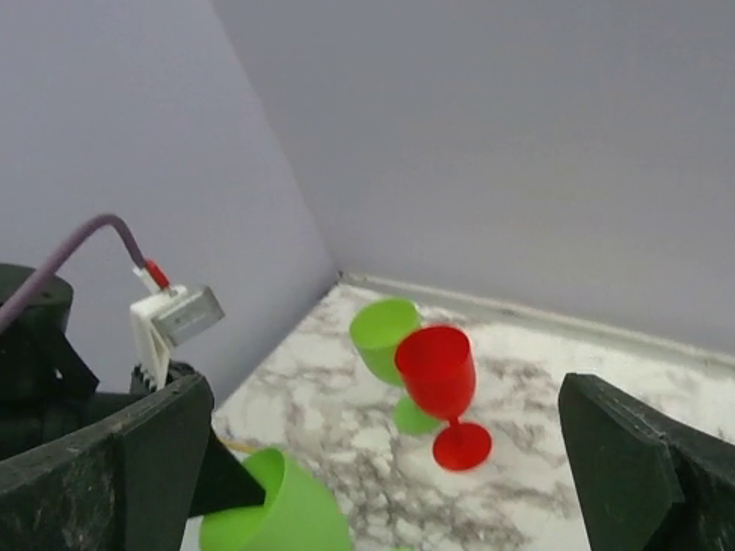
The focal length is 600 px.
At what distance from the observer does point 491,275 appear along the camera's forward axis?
34.43 inches

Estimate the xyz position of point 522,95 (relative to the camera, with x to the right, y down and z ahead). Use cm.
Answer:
(17.1, -19.7, 65.4)

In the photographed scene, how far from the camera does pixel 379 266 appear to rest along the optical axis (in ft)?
3.390

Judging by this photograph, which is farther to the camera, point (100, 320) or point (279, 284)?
point (279, 284)

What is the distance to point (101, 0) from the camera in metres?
0.743

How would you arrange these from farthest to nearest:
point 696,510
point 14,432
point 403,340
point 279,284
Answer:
point 279,284 > point 403,340 > point 14,432 > point 696,510

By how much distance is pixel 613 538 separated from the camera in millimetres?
108

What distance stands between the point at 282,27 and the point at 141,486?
786mm

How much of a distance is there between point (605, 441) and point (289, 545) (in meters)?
0.322

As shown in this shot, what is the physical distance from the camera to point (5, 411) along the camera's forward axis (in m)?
0.345

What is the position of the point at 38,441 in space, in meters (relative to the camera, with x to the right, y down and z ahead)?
(-0.189, 0.096, 0.349)

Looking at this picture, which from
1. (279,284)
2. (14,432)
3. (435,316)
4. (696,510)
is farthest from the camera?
(279,284)

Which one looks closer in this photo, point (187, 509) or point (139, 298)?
point (187, 509)

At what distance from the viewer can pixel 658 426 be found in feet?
0.325

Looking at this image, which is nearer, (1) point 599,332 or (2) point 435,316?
(1) point 599,332

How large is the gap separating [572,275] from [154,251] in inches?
22.39

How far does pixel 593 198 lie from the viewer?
2.236ft

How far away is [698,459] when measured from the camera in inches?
3.27

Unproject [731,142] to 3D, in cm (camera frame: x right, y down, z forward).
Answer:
(34.7, -12.7, 54.6)

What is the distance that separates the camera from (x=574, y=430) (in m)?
0.135

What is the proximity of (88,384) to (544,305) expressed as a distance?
0.638 metres

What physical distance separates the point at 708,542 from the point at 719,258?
25.73 inches

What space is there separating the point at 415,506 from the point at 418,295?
1.259ft
